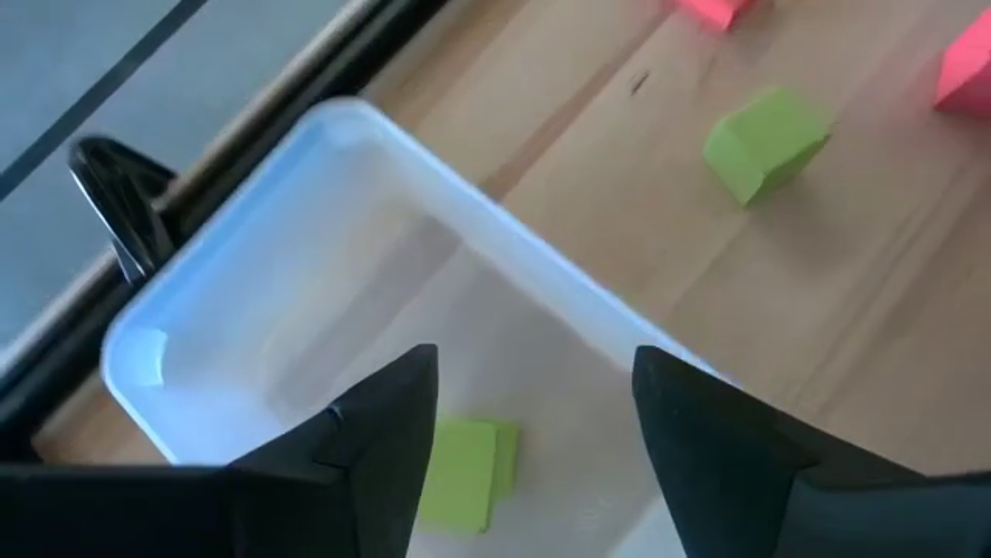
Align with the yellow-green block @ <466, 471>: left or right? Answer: I'm going with left.
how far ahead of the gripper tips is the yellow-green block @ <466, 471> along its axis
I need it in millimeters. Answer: Looks like 22 millimeters.
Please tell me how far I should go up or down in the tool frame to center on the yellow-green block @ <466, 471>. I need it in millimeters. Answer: Go 47 millimeters down.
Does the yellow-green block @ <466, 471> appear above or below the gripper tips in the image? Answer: The yellow-green block @ <466, 471> appears below the gripper tips in the image.
